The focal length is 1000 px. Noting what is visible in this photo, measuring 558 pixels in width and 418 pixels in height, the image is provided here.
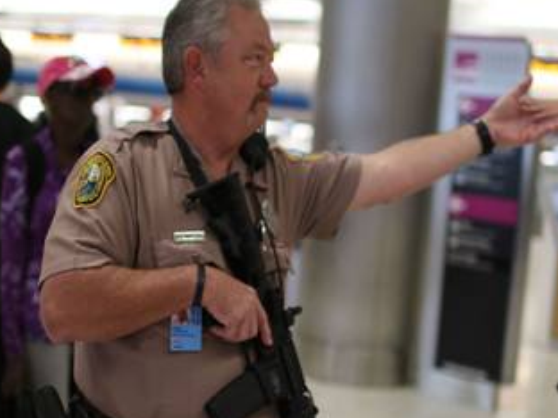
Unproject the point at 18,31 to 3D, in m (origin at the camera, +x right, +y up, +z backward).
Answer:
(-5.57, 3.80, -22.25)

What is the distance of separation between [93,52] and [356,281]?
580 inches

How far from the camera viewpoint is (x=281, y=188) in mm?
1920

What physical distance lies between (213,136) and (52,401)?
1.85 feet

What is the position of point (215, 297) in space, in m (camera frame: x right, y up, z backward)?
(-0.10, -0.14, -1.59)

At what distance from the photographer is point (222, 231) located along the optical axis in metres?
1.70

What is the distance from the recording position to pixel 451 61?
19.6 ft

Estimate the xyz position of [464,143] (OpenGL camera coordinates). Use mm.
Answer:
(408, 144, -2209)

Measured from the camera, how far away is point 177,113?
1.78 meters

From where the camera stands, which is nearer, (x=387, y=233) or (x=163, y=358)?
(x=163, y=358)

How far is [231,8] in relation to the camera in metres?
1.70

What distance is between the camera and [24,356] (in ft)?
10.0

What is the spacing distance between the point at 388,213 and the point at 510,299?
34.7 inches

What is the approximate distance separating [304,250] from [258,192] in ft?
14.4

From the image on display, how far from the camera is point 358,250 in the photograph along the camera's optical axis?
6.01m

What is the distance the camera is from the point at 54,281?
1.63 metres

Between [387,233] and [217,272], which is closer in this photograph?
[217,272]

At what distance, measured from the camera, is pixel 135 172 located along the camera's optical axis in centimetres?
170

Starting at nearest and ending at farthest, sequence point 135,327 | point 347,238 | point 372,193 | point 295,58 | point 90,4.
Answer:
point 135,327 < point 372,193 < point 347,238 < point 295,58 < point 90,4

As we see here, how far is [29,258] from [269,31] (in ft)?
4.69

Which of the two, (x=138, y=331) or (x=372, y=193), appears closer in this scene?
(x=138, y=331)

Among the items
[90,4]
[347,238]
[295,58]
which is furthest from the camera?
[90,4]

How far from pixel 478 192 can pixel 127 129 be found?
443 cm
